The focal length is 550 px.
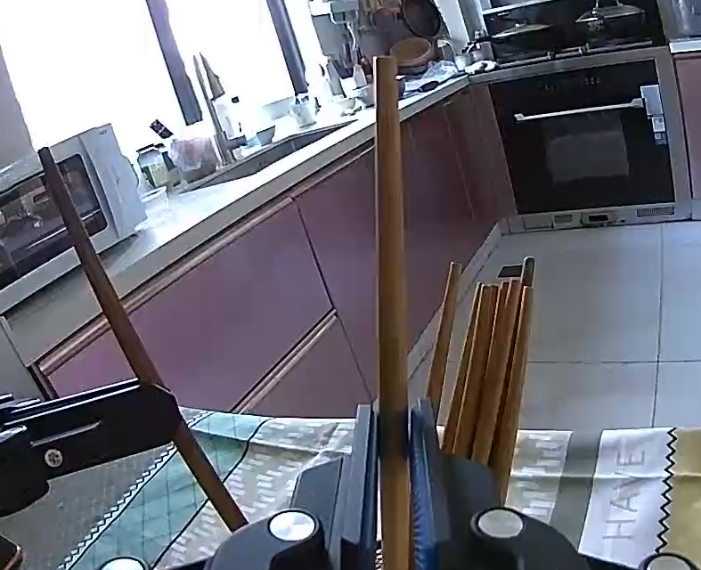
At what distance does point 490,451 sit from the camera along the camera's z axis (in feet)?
0.630

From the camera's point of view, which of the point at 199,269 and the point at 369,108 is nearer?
the point at 199,269

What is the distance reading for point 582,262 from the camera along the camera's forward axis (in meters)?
2.085

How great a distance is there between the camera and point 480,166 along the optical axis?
2.411 metres

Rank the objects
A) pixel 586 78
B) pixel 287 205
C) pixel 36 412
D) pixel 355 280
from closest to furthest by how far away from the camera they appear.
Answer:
pixel 36 412
pixel 287 205
pixel 355 280
pixel 586 78

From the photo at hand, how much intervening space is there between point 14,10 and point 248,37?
3.704 feet

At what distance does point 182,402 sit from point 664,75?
2.065m

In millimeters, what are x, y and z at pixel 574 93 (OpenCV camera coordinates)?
(930, -809, 2059)

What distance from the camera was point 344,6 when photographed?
92.21 inches

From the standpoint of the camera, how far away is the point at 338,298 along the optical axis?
141.9cm

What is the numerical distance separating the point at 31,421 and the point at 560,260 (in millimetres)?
2236

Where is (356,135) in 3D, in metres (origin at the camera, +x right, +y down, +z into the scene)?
(0.015, -0.424, 1.522)

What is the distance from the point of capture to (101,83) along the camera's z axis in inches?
60.93

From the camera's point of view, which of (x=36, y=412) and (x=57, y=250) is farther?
(x=57, y=250)

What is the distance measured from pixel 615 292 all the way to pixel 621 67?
0.933 meters

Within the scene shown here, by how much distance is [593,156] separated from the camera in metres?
2.161

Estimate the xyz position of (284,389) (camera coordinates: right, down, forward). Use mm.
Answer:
(-149, 235, 1214)

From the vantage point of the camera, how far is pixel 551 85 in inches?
82.24

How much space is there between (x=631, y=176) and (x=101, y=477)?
7.499 feet

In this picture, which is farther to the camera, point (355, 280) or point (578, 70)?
point (578, 70)

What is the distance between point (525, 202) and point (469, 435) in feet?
7.862

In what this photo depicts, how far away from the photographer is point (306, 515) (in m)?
0.081

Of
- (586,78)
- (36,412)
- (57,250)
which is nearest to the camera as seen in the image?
(36,412)
